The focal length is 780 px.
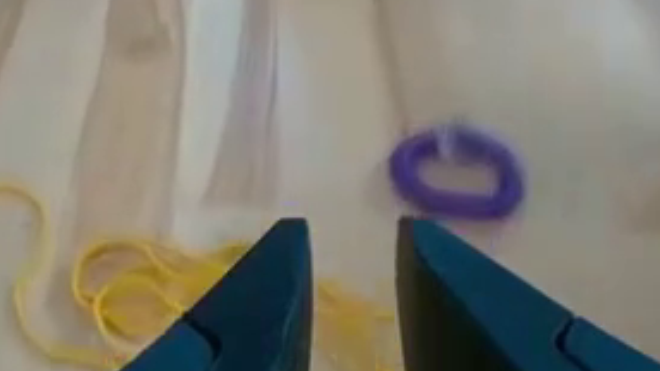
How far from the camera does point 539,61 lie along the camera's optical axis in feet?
1.262

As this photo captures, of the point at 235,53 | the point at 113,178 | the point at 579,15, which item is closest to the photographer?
the point at 113,178

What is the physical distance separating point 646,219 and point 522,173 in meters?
0.052

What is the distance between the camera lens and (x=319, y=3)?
40.6 centimetres

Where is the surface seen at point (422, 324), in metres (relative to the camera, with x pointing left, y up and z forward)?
(-0.011, -0.016, 0.094)

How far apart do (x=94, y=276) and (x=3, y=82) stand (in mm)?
123

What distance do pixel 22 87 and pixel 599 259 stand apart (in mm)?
258

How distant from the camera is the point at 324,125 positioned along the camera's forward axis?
345mm

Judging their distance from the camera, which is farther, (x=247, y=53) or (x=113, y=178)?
(x=247, y=53)

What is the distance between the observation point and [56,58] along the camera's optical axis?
364 millimetres

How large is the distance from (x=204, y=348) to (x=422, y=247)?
0.036 m

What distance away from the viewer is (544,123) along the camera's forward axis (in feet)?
1.160

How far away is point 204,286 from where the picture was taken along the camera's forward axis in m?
0.283

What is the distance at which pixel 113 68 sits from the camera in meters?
0.361

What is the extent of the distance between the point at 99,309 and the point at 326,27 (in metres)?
0.190

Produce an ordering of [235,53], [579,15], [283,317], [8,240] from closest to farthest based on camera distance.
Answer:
1. [283,317]
2. [8,240]
3. [235,53]
4. [579,15]

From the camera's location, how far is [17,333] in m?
0.265

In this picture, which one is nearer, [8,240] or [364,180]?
[8,240]

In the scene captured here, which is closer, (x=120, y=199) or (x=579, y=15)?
(x=120, y=199)

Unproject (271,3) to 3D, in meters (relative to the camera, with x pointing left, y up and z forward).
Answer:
(0.031, 0.096, 0.403)

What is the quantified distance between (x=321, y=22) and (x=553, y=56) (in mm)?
117

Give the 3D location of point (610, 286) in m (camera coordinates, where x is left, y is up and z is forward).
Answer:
(-0.104, -0.037, 0.296)

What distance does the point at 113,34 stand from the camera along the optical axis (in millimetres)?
378
